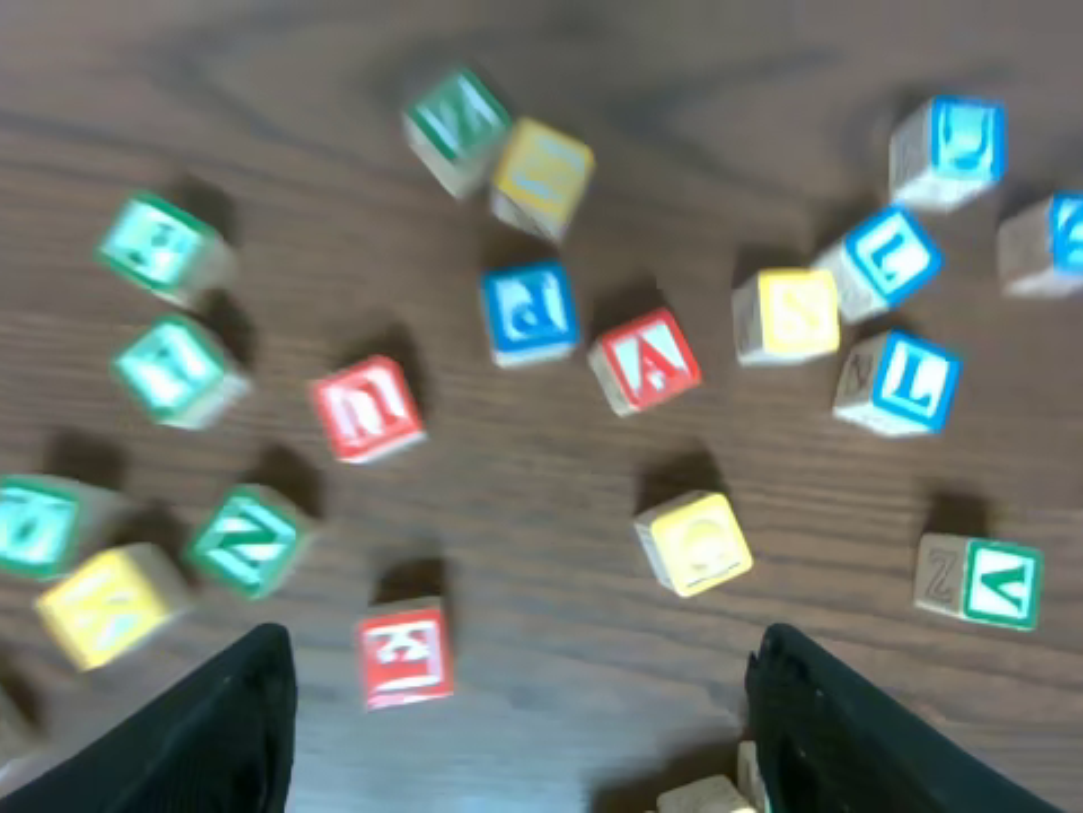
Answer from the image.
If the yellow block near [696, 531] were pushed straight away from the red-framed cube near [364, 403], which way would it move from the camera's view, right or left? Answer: Right
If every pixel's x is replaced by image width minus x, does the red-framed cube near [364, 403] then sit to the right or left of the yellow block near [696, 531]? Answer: Right
